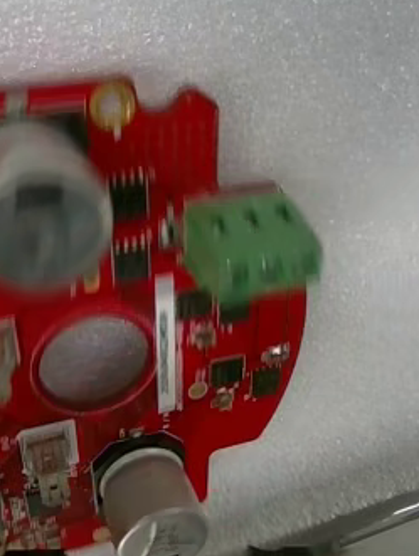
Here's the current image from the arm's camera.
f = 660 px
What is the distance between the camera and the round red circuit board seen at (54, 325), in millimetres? 101 mm
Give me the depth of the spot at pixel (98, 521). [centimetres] 12.1 cm
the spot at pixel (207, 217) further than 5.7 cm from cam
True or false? true
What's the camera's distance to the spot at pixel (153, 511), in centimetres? 10.5 cm
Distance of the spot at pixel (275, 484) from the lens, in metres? 0.139 m
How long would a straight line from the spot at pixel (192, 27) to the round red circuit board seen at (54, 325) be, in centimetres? 4.9 cm
